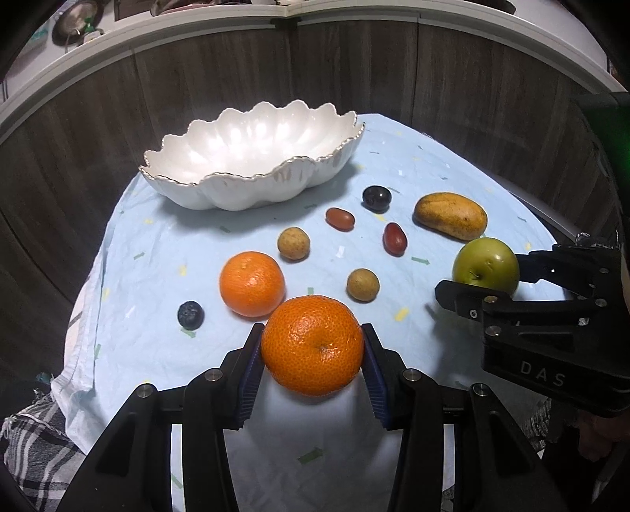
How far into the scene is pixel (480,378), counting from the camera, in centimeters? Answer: 11.9 cm
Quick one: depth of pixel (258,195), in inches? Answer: 8.0 in
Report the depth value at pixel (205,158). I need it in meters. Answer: 0.322 m
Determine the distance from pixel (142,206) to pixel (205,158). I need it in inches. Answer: 4.9 in
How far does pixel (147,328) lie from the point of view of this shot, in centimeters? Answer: 15.5 cm
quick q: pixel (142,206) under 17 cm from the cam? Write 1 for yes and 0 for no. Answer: 0
